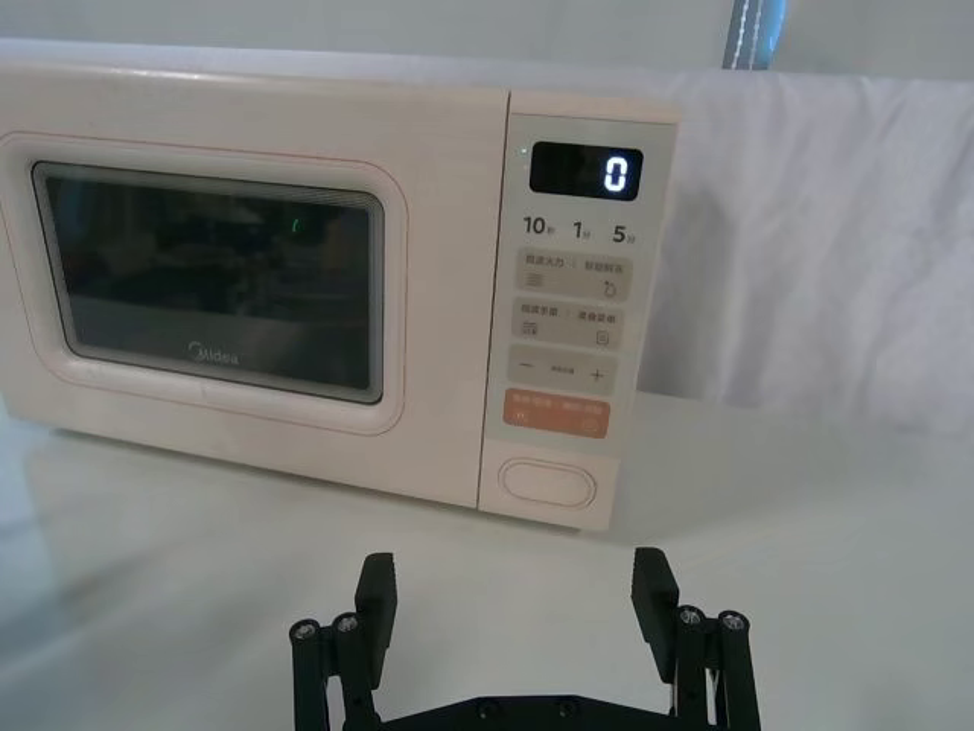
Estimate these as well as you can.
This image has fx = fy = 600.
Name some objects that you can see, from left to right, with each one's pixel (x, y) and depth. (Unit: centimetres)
- white microwave oven: [391, 274]; 33.2 cm
- white cloth: [818, 252]; 59.6 cm

